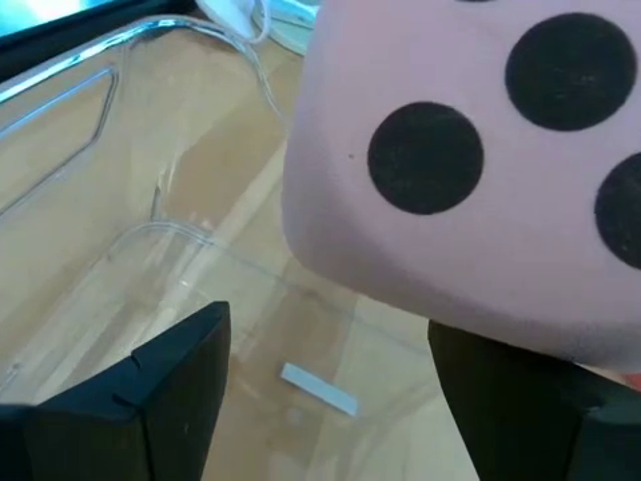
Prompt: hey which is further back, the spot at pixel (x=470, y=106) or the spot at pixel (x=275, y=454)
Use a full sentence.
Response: Between the spot at pixel (x=470, y=106) and the spot at pixel (x=275, y=454), the more distant from the lens is the spot at pixel (x=275, y=454).

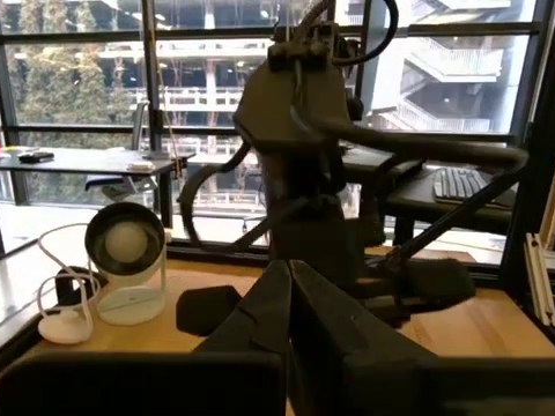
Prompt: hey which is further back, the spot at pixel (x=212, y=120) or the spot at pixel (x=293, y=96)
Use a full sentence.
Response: Between the spot at pixel (x=212, y=120) and the spot at pixel (x=293, y=96), the more distant from the lens is the spot at pixel (x=212, y=120).

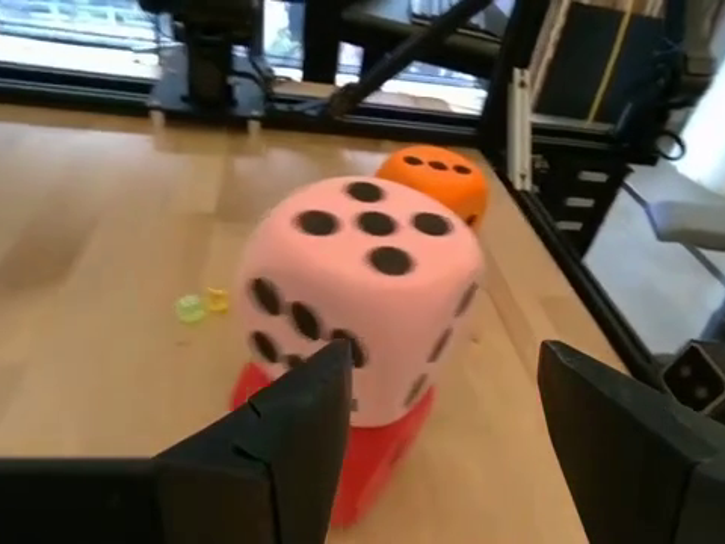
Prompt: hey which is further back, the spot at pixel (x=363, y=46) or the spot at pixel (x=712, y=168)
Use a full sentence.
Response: Between the spot at pixel (x=363, y=46) and the spot at pixel (x=712, y=168), the more distant from the lens is the spot at pixel (x=712, y=168).

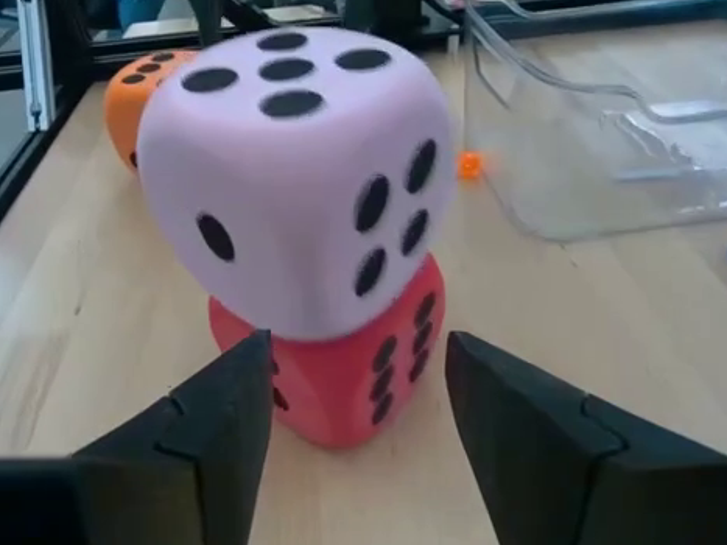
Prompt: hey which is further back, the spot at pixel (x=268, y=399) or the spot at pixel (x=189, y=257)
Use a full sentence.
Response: Between the spot at pixel (x=268, y=399) and the spot at pixel (x=189, y=257), the more distant from the lens is the spot at pixel (x=189, y=257).

